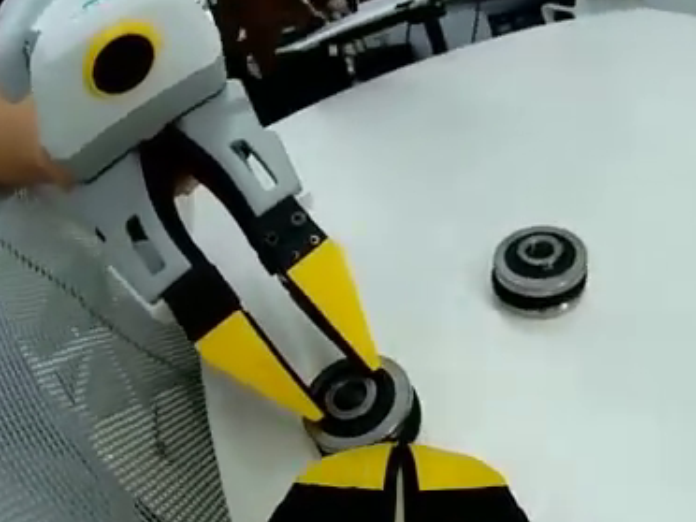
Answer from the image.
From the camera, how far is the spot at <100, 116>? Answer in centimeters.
The camera is 10.6 cm from the spot at <100, 116>.

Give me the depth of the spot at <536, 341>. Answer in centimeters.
Around 14.3 cm.

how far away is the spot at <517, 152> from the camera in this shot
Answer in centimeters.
Estimated at 25.9 cm.

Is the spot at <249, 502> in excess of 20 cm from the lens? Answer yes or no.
no

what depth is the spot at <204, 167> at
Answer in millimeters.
151 mm or so.

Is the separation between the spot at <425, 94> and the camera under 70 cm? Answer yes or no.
yes

